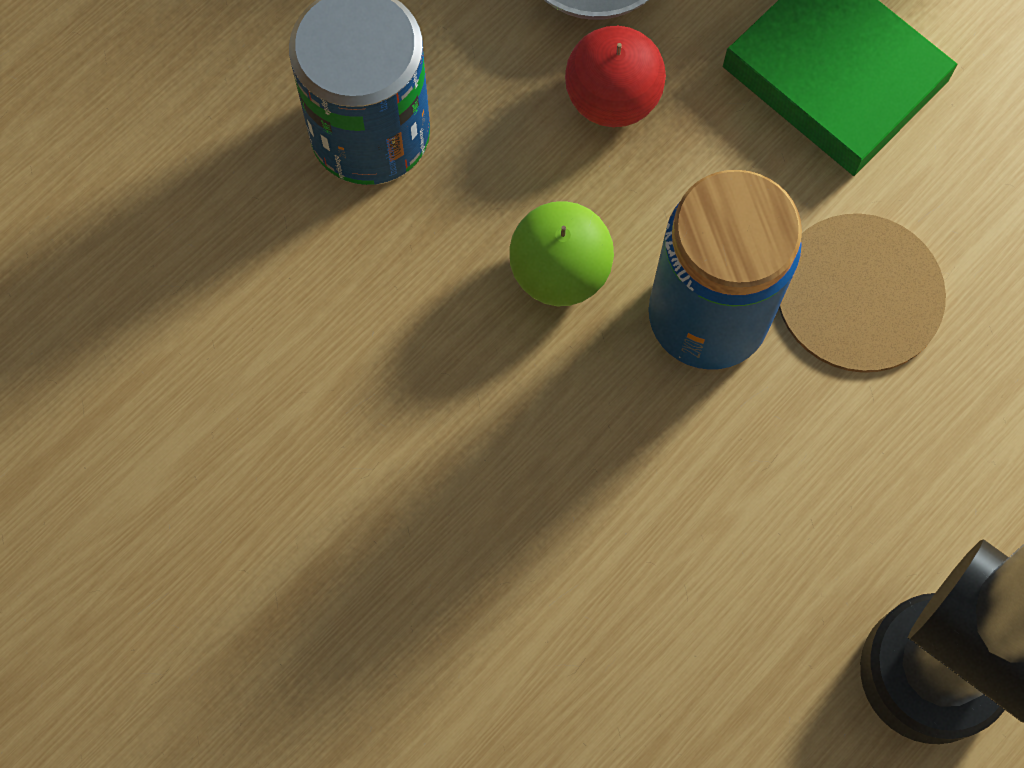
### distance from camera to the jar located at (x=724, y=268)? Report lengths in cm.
84.5 cm

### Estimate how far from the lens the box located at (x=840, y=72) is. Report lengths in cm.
100.1 cm

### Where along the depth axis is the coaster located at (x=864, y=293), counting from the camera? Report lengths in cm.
97.7 cm

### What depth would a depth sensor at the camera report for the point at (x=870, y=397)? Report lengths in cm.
96.1 cm

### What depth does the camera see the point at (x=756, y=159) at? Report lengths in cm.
100.9 cm

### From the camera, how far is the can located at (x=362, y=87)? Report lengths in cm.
90.0 cm

